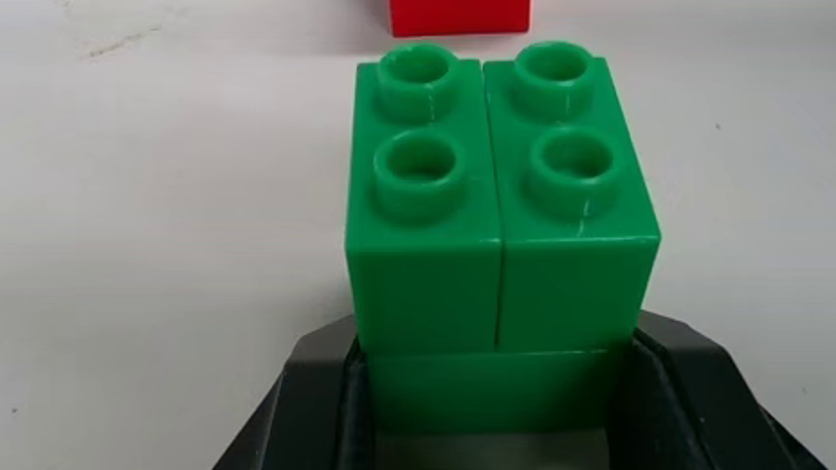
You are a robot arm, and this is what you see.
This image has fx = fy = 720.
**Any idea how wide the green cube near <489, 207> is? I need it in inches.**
1.3 in

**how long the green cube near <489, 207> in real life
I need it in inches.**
1.9 in

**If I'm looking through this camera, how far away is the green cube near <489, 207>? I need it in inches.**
3.0 in

